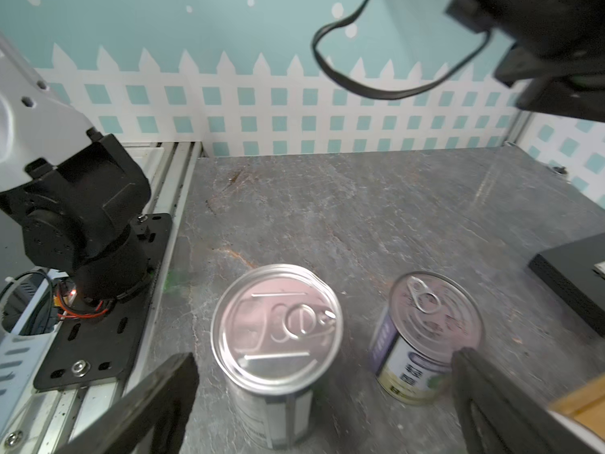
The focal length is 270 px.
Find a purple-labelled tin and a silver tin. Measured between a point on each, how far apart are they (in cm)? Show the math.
Purple-labelled tin: pixel (424, 340), depth ≈ 20.0 cm
Silver tin: pixel (277, 332), depth ≈ 15.8 cm
Gap in the image plane ≈ 10.4 cm
Depth gap = 20.0 − 15.8 = 4.2 cm
Distance = √(gap in the image plane² + depth gap²) = √(10.4² + 4.2²) = 11.2 cm
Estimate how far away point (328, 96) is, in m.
0.536
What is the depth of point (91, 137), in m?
0.212
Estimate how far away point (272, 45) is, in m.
0.463
